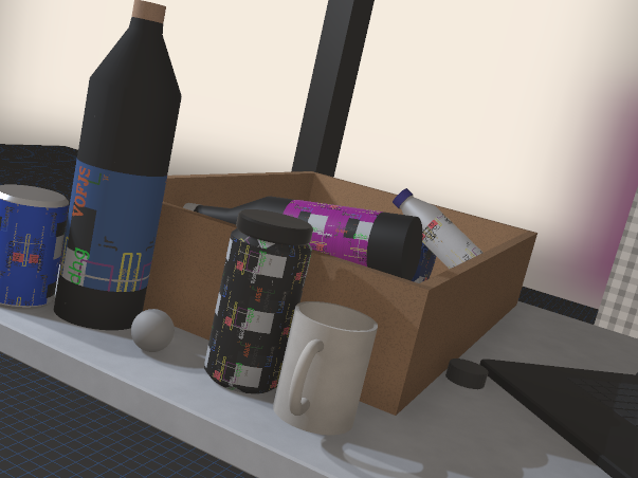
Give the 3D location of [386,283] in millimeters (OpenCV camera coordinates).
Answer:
(60, 40, 682)

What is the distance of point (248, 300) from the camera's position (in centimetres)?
63.9

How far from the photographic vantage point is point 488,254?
915mm

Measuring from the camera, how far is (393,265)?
83.5 centimetres

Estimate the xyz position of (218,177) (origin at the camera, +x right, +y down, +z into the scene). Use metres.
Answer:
(-0.139, -0.086, 1.051)

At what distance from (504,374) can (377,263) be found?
18.1cm

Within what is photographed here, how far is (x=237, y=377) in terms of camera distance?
0.652 meters

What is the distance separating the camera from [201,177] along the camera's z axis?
1.012 metres

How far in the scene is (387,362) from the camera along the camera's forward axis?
2.259 ft

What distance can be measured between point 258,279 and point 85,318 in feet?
0.654

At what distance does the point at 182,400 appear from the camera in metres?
0.619

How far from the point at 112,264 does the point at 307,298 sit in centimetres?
18.7

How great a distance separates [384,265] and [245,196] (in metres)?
0.362

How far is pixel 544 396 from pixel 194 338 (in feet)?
1.196

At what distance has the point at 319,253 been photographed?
28.08 inches

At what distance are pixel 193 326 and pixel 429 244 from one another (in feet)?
1.465

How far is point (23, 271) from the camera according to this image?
2.352 ft

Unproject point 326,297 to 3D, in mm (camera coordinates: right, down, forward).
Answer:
(7, 54, 708)
